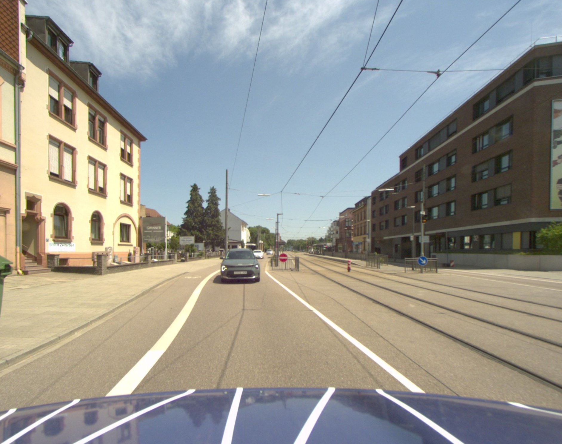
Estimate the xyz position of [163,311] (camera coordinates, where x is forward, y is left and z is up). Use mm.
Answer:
(6731, 3221, -2417)

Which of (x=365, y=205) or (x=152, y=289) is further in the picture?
(x=365, y=205)

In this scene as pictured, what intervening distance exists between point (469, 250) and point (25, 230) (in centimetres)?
3794

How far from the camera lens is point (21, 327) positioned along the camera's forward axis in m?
4.58

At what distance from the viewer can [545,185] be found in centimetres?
2486

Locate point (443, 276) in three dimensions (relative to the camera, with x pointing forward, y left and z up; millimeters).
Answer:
(17848, -9518, -3404)

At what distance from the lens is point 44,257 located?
11919 mm

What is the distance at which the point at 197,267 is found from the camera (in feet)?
71.6

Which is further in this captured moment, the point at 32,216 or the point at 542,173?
the point at 542,173

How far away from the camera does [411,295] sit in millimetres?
10307

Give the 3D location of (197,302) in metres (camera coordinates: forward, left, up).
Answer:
(7.97, 2.65, -2.53)

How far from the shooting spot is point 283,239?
47959mm

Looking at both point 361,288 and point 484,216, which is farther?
point 484,216

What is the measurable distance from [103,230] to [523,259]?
31.5 metres

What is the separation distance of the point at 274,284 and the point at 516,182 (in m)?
24.7

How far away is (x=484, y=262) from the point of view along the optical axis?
2763 cm

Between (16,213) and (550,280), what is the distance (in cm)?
2807

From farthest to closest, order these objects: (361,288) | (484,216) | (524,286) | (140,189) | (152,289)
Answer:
1. (484,216)
2. (140,189)
3. (524,286)
4. (361,288)
5. (152,289)

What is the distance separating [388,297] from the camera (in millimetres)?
9868

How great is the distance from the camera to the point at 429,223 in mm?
40234

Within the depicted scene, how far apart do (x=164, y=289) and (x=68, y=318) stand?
507cm

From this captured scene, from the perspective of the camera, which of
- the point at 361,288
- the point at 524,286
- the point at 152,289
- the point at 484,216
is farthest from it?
the point at 484,216

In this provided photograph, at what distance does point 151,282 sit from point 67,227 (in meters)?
6.96
